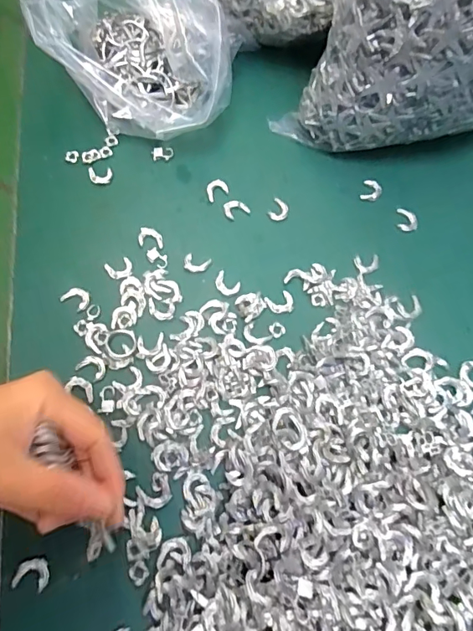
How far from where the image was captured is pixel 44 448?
0.800 ft

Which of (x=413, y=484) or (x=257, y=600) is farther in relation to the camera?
(x=413, y=484)

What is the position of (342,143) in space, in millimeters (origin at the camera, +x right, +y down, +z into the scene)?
(81, -136, 369)

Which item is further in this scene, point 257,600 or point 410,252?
point 410,252

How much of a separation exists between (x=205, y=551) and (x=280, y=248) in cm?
19.7

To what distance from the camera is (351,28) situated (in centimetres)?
30.1

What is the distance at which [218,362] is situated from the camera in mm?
325

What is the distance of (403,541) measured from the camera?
0.300 m

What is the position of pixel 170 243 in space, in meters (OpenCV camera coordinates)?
(-0.050, -0.055, 0.351)

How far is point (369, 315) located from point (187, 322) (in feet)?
0.411

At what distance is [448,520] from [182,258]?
0.717ft

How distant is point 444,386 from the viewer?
13.60 inches

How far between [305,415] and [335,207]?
161 mm

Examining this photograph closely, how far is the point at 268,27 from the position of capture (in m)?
0.369

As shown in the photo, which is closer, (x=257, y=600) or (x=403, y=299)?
(x=257, y=600)

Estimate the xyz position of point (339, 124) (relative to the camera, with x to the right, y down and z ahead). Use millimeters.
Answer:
(76, -144, 349)

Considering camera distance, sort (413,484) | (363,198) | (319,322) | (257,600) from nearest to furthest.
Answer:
(257,600)
(413,484)
(319,322)
(363,198)

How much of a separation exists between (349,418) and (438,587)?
8.9 centimetres

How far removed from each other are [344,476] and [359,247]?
0.523 ft

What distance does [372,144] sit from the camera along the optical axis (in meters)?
0.367

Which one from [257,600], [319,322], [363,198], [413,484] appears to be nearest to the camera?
[257,600]

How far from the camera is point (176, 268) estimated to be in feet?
1.134

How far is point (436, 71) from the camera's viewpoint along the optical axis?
0.292 meters
